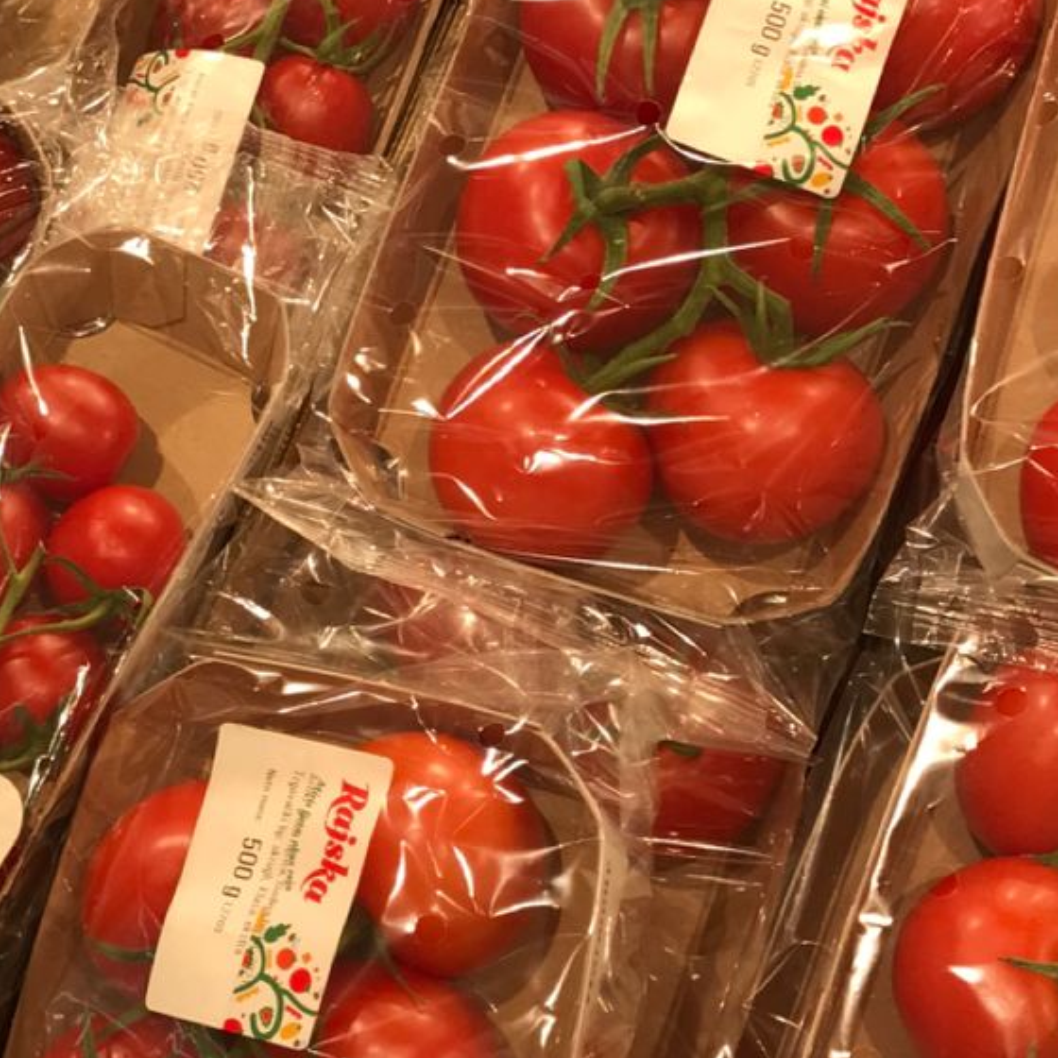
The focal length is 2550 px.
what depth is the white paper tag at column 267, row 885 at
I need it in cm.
approx. 50 cm
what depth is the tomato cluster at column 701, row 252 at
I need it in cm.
approx. 56 cm
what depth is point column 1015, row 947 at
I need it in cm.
approx. 49 cm
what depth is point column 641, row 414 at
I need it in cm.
approx. 56 cm
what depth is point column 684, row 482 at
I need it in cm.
approx. 55 cm
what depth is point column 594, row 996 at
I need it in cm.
approx. 50 cm
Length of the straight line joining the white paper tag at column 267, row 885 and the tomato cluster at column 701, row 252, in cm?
approx. 17 cm
